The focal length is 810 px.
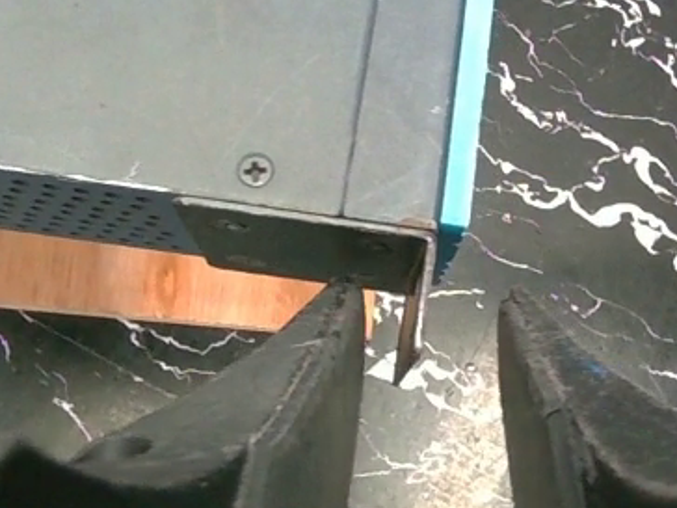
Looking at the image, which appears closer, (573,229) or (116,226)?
(116,226)

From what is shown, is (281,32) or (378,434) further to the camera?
(378,434)

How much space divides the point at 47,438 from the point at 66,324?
5.6 cm

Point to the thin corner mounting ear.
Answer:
[404, 304]

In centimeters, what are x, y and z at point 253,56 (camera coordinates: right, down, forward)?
(-1.4, -3.3, 13.4)

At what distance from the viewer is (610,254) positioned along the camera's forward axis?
47.6 cm

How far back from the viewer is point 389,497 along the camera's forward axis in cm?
42.7

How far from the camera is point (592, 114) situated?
0.500 m

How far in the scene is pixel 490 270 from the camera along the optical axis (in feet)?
1.526

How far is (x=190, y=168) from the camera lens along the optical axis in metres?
0.129

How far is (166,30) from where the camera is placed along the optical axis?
0.135 meters

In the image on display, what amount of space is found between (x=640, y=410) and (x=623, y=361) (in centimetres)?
40.2

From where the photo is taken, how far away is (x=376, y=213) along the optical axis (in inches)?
5.00

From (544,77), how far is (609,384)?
440mm

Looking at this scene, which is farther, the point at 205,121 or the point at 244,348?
the point at 244,348

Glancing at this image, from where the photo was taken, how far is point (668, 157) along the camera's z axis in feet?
1.636

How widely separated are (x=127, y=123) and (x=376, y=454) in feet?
1.086

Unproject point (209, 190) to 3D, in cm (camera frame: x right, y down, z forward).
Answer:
(-1.9, -1.0, 12.8)
